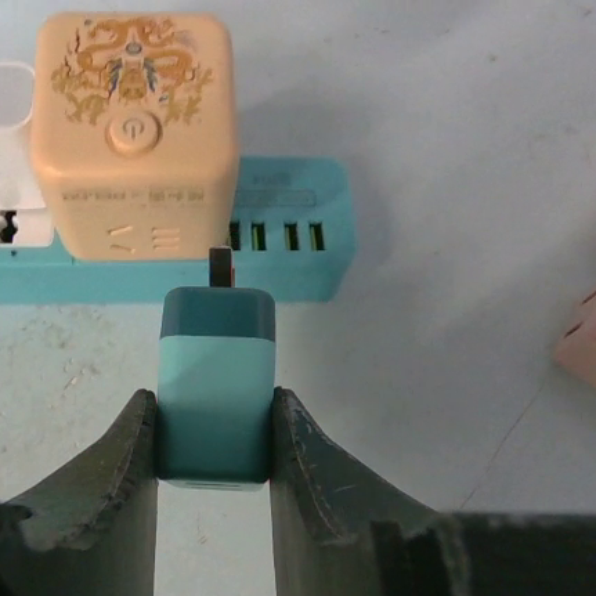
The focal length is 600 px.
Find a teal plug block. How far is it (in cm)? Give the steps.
Pixel: (215, 390)
Endpoints: (212, 486), (220, 287)
Size in pixels = √((220 - 212)² + (486 - 287)²) = 199 px
Physical size ≈ 4.4 cm
Distance from the camera = focal length · physical size / size in pixels = 600 · 4.4 / 199 = 13.3 cm
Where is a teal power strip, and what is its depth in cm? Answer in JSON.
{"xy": [292, 228], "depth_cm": 22.4}
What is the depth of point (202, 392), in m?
0.129
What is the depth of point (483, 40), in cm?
30.9
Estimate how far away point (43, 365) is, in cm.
22.5
